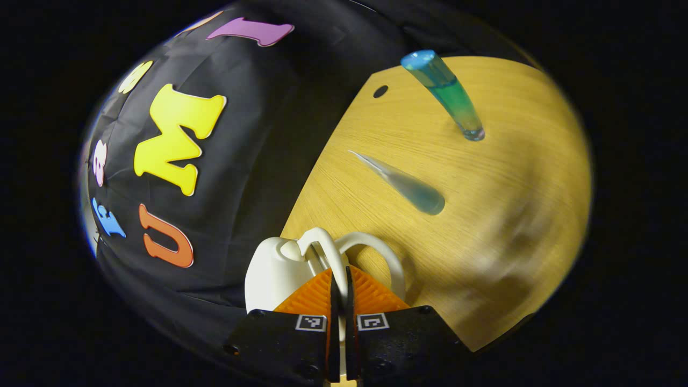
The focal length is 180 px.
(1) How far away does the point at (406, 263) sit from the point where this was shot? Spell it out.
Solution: One hundred ninety millimetres
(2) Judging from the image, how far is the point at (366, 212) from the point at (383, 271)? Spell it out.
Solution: One hundred sixteen millimetres
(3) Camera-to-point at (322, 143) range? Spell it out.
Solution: Five hundred twenty-two millimetres
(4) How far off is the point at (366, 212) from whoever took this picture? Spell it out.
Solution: Two hundred eighty-three millimetres
